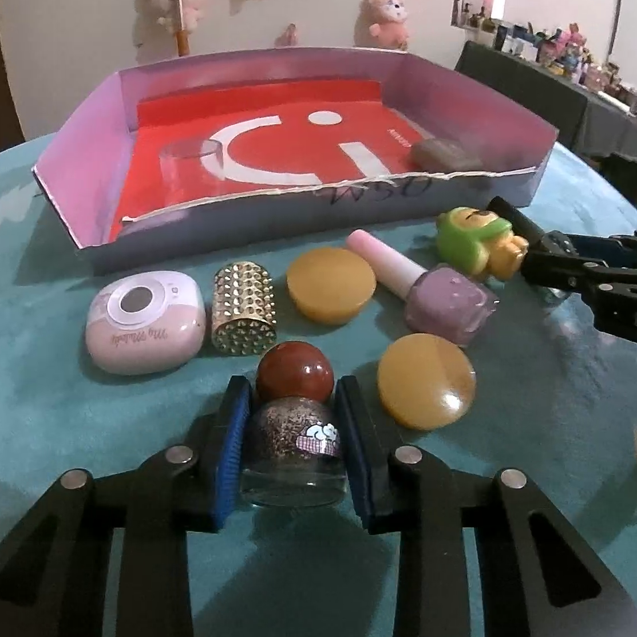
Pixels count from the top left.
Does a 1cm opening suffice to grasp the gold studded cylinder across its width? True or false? False
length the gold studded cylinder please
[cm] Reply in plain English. My estimate is 3.8cm.
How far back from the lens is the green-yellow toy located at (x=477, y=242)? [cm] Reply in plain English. Roughly 15.0cm.
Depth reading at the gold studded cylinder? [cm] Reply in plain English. I'd estimate 13.2cm.
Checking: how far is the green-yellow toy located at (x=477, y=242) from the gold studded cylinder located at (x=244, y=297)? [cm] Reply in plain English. approx 11.0cm
